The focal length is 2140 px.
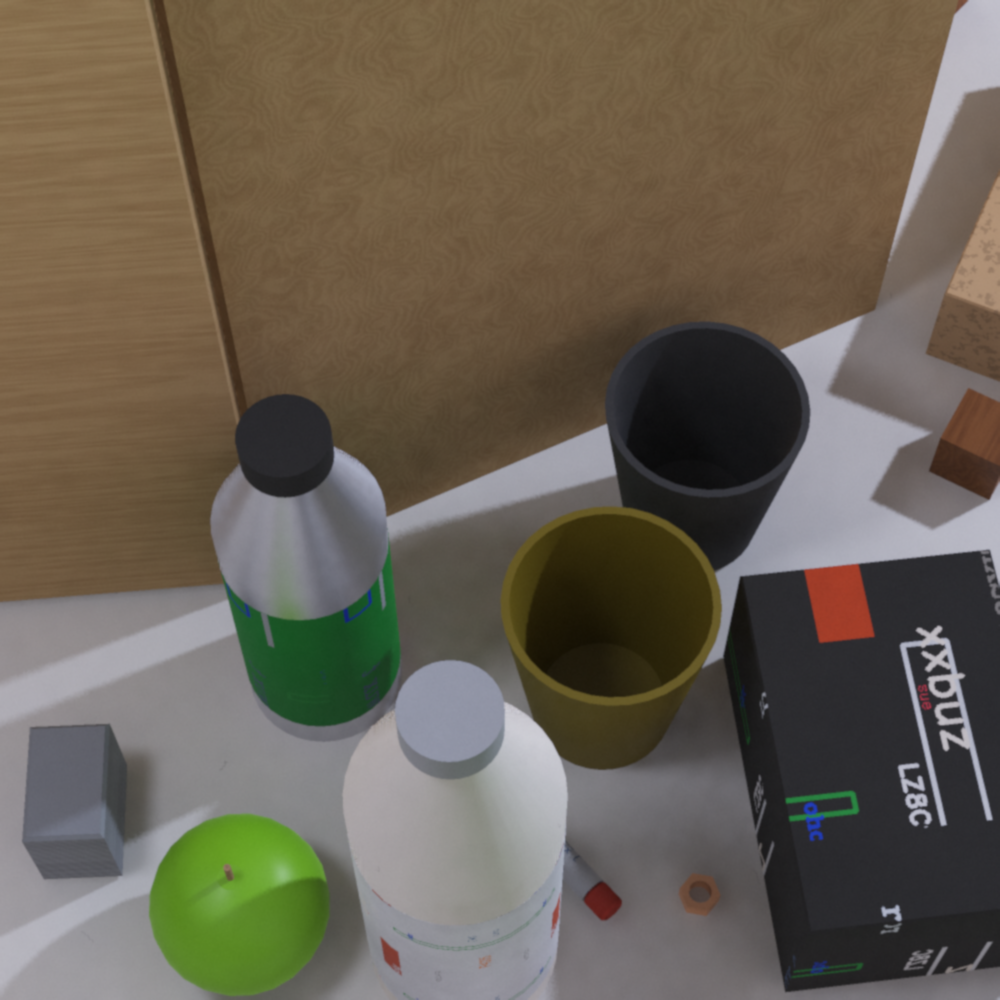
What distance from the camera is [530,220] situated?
28.48 inches

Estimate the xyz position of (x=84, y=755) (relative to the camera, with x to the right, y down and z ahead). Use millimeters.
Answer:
(-147, 91, 758)

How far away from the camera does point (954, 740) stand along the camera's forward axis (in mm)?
730

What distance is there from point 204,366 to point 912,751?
27.2 centimetres

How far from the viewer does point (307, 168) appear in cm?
64.5

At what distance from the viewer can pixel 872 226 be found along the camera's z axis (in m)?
0.837

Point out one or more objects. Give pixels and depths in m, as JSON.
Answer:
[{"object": "bottle", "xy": [457, 841], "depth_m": 0.609}]

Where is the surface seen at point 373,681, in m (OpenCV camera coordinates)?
(-0.046, 0.066, 0.778)

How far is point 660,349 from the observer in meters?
0.799

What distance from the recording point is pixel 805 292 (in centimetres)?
85.7

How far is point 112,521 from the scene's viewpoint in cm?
78.3

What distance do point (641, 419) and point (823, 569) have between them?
10.3 centimetres

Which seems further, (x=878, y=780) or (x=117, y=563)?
(x=117, y=563)

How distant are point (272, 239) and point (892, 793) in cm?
27.7

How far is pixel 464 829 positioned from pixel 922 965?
223 mm

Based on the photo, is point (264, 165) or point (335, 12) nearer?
point (335, 12)

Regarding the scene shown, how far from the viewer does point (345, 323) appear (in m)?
0.724

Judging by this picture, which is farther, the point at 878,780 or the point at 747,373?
the point at 747,373
